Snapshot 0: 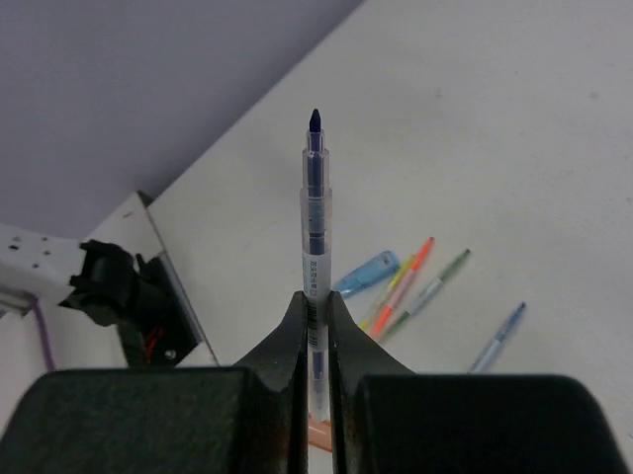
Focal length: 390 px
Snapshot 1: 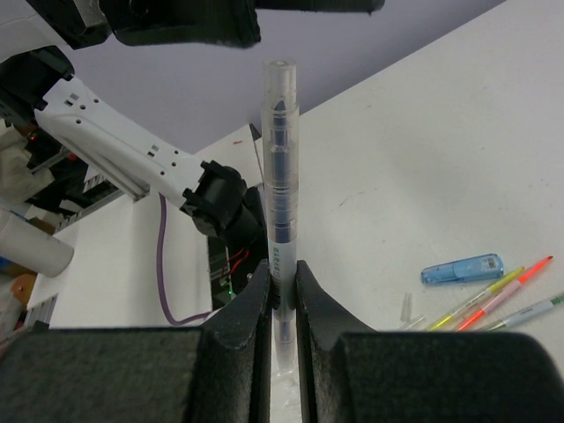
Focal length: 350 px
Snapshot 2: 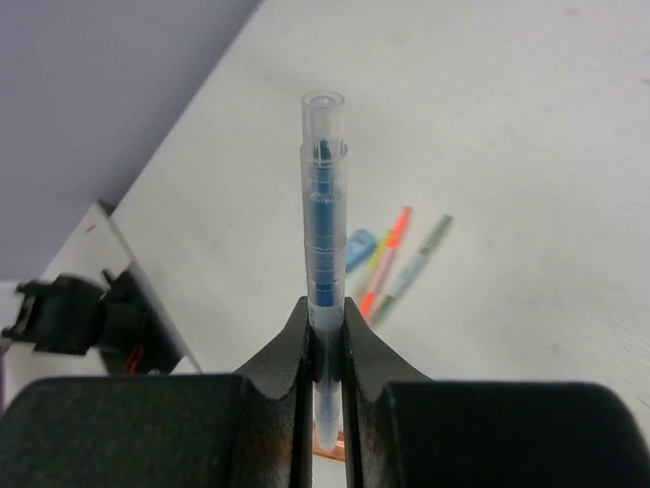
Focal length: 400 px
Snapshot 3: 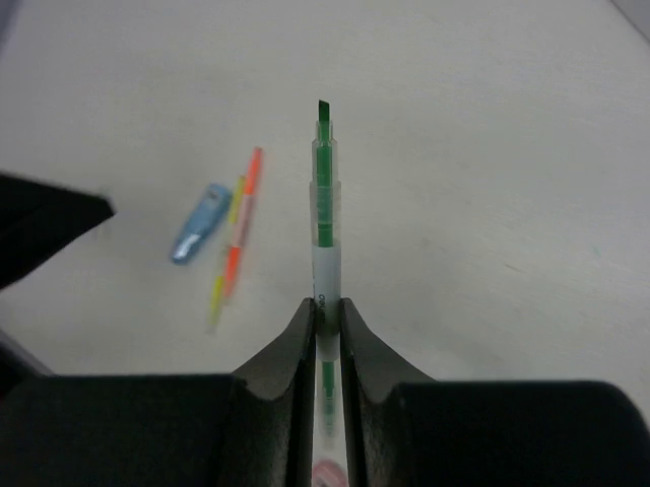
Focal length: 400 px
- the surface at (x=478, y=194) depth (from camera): 11.4 in.
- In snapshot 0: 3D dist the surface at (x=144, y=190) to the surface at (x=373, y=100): 18.6 in.
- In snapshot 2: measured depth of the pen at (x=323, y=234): 3.9 in.
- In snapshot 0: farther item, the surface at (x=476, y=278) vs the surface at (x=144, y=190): The surface at (x=144, y=190).
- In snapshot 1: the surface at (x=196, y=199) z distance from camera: 17.4 in.
